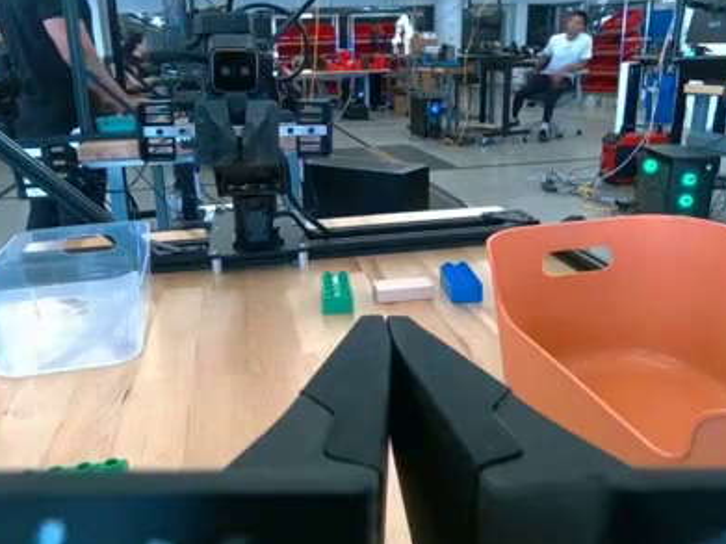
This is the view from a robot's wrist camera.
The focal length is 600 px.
Range to the spot at (374, 179)?
A: 5.38 meters
B: 2.60 meters
=> B
Range to the spot at (485, 90)?
A: 7.98 meters
B: 5.36 meters
=> B
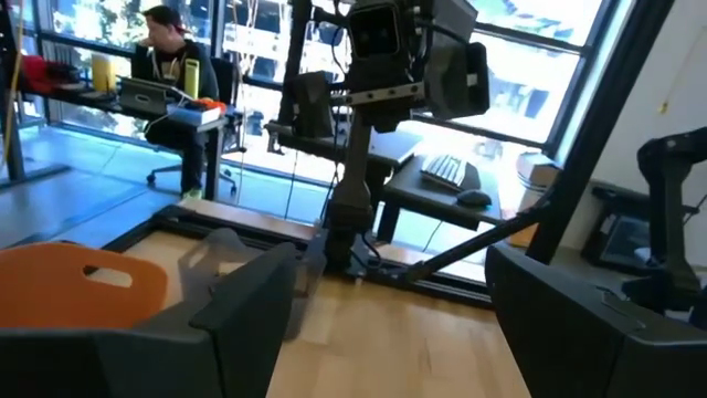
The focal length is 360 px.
Range to the spot at (560, 19)?
A: 5.77 meters
B: 3.19 meters
C: 18.83 meters
D: 10.42 meters
=> B
Range to the spot at (339, 200)?
A: 0.45 meters
B: 0.66 meters
=> B
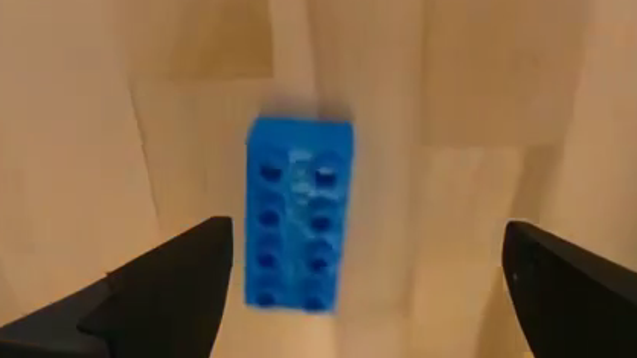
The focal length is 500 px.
Range to the spot at (553, 69)?
A: 0.08 meters
B: 0.14 meters
C: 0.27 meters
=> B
Range to the spot at (159, 96)?
A: 0.16 meters
B: 0.10 meters
=> A
